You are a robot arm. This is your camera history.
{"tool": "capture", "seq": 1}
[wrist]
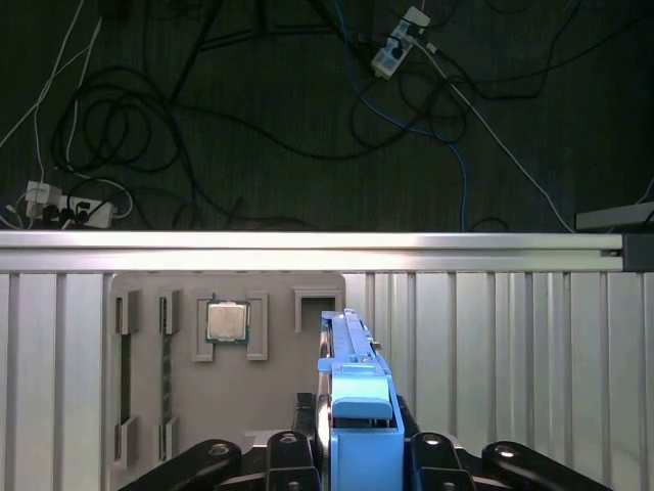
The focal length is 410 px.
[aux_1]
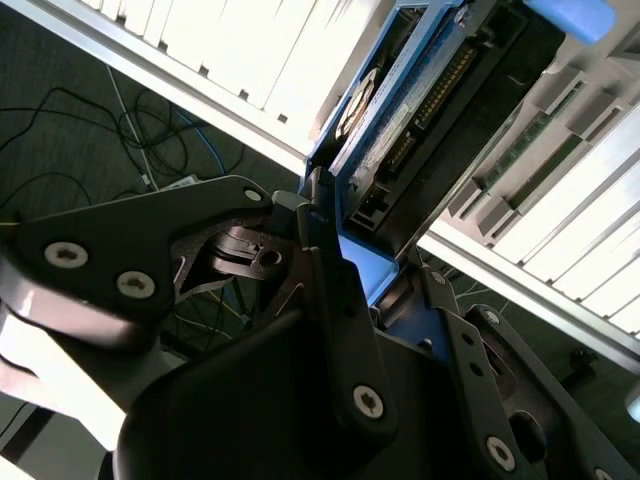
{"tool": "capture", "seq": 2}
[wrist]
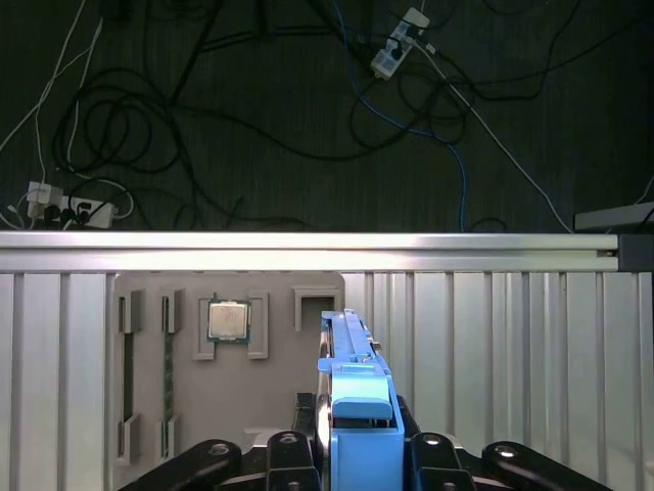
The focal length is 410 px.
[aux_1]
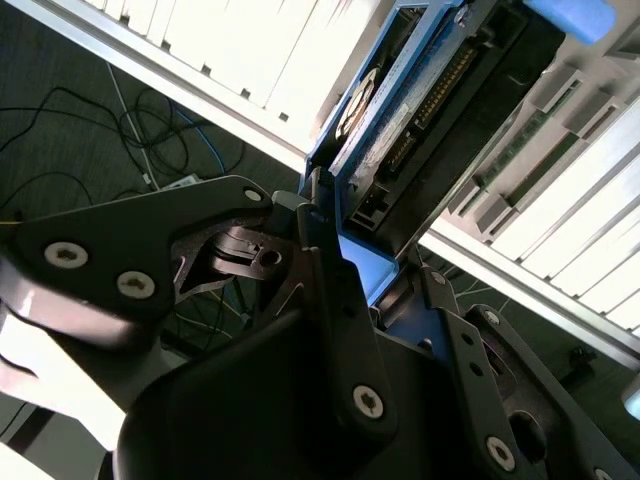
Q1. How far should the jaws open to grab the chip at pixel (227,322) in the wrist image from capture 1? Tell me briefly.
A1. Around 0.036 m, I'd say.

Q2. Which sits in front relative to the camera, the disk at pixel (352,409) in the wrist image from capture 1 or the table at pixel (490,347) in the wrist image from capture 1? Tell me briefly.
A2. The disk is closest.

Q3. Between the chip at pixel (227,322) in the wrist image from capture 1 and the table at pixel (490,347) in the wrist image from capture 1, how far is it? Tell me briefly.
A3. It's about 0.251 m.

